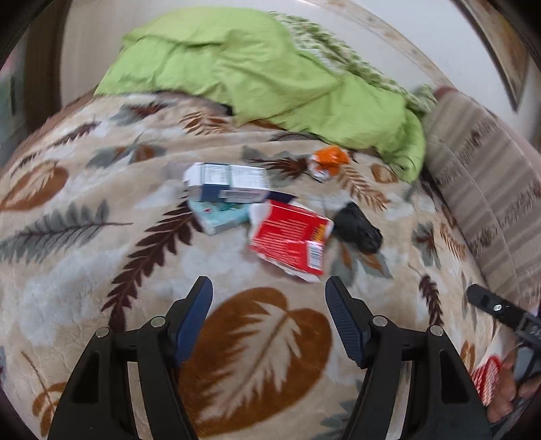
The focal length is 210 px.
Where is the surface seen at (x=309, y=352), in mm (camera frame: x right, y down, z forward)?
(35, 112, 156)

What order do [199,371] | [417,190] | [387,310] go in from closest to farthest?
[199,371] → [387,310] → [417,190]

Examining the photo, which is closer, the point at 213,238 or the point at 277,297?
the point at 277,297

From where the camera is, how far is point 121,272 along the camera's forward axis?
0.148 meters

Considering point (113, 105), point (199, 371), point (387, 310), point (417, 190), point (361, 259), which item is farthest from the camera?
point (417, 190)

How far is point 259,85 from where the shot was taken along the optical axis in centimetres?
39.7

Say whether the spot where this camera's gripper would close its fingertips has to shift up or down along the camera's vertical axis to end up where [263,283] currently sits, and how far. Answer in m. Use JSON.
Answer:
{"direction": "down", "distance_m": 0.021}

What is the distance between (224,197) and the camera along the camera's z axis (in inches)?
8.29

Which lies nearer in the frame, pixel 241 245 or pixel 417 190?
pixel 241 245

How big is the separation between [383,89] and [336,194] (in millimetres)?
602

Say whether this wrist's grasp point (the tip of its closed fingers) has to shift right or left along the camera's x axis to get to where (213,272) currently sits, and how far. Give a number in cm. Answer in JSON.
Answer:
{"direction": "left", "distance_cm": 5.1}

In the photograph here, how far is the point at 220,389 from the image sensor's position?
114 millimetres

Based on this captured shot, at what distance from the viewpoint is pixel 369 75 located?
0.557 metres

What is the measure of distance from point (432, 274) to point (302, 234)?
0.916ft

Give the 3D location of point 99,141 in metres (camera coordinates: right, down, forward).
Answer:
(-0.308, -0.151, 0.259)

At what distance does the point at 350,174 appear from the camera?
0.436 m

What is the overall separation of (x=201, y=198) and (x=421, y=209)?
542 mm

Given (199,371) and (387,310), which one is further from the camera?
(387,310)

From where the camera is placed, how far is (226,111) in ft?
1.453

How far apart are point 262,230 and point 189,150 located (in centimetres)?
18.5

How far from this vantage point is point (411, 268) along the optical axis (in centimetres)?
28.1

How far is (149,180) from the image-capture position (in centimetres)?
22.0

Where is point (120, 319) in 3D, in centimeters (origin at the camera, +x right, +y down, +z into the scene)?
(-11.9, 7.5, 12.2)

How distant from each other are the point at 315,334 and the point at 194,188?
179 millimetres

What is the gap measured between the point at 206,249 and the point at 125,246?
8.4cm

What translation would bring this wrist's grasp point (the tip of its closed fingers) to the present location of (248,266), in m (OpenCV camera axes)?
(-0.021, 0.006, 0.072)

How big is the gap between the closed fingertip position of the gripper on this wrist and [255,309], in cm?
5.9
